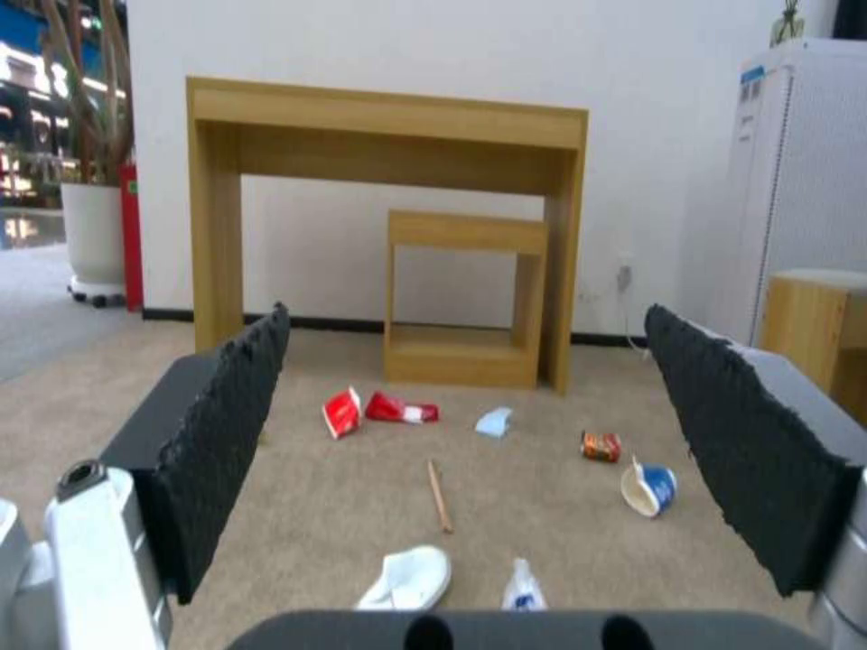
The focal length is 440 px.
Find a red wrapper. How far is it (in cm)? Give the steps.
Location: (384, 407)
Edge pixels: (367, 404), (437, 411)
Apparent size = sqrt((437 - 367)^2 + (411 - 404)^2) = 70 px
True size: about 21.2 cm
Distance = focal length * true size / apparent size = 440 * 21.2 / 70 = 133.3 cm
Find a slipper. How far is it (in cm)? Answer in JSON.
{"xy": [414, 580], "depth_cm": 73.5}
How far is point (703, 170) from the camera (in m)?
2.107
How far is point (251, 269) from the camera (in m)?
2.094
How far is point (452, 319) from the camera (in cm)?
215.8
